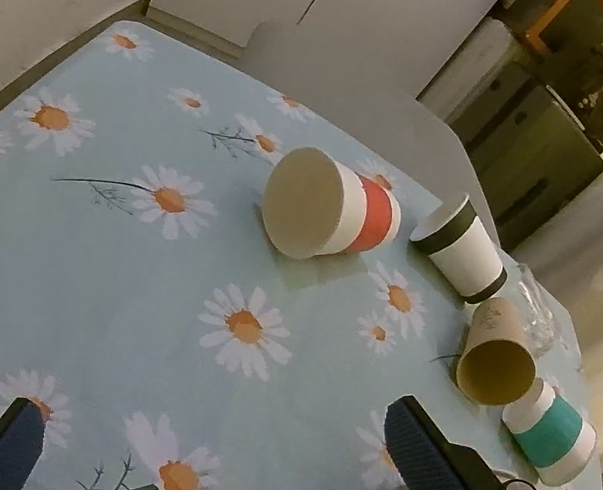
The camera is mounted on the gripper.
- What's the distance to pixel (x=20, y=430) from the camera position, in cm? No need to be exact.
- It's roughly 8cm from the lens.
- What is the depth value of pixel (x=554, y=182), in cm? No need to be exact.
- The camera is 109cm from pixel (x=554, y=182).
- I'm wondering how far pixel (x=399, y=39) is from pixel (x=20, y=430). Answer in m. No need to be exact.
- It comes to 1.55m.
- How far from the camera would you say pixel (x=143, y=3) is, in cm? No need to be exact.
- Looks like 127cm.
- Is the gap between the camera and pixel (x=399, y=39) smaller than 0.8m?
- no
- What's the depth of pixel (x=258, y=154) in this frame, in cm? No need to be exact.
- 36cm or so.
